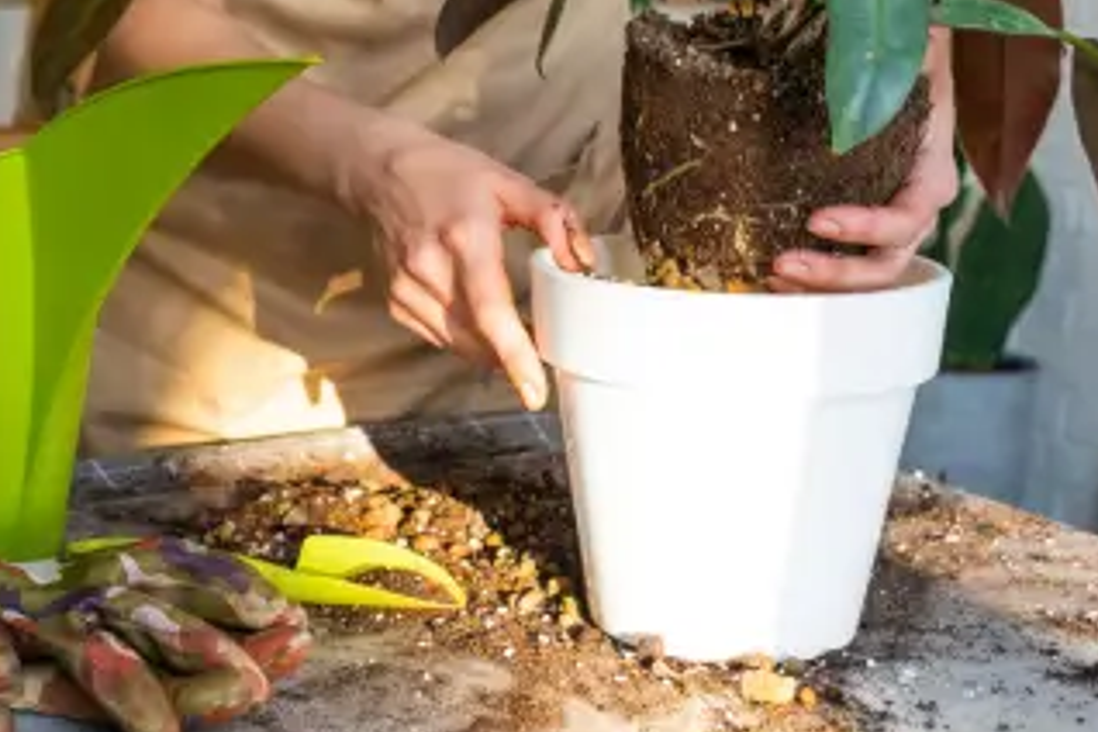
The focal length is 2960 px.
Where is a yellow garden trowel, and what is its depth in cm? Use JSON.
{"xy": [340, 571], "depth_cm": 126.7}
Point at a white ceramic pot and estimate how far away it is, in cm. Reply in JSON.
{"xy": [733, 450], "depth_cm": 115.7}
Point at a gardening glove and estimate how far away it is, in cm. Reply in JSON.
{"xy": [18, 626], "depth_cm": 112.7}
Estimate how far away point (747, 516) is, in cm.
116.8
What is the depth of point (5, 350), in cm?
122.0
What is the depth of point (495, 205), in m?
1.305
